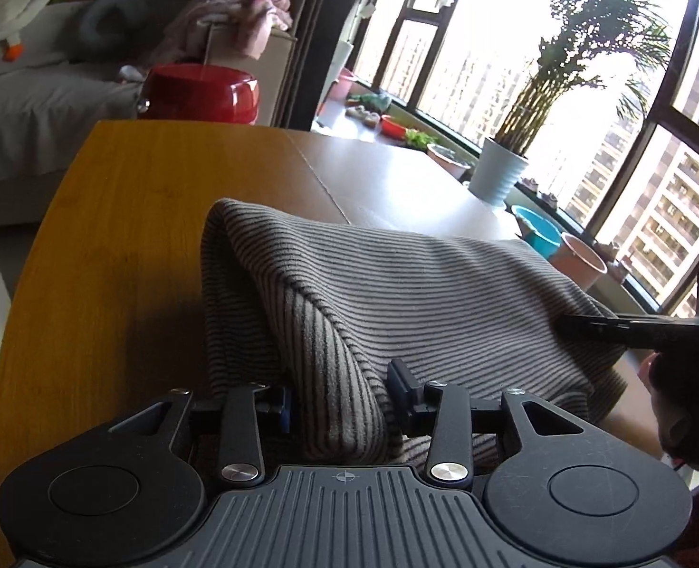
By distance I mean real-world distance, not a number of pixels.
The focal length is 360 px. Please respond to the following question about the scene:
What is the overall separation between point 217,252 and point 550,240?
1837 mm

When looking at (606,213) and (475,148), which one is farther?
(475,148)

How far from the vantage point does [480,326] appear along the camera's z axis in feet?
0.57

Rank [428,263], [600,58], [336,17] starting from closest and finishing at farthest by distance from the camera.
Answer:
[428,263], [336,17], [600,58]

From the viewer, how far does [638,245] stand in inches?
59.78

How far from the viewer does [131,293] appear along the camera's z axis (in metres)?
0.18

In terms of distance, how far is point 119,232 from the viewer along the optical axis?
0.21m

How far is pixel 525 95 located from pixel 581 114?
0.39 m

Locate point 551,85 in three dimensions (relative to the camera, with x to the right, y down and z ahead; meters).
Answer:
(1.160, -1.133, 1.557)

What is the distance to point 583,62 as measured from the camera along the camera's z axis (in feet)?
4.56

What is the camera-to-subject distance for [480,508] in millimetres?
50

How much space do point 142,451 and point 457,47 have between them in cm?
322.6

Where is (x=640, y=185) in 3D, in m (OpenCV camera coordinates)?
(1.636, -0.551, 1.439)

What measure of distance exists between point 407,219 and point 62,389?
0.34m

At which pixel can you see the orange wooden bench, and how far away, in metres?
[119, 217], 0.226 metres

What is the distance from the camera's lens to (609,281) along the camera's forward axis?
156.2 centimetres

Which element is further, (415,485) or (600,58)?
(600,58)

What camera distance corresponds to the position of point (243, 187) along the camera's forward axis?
0.31 metres
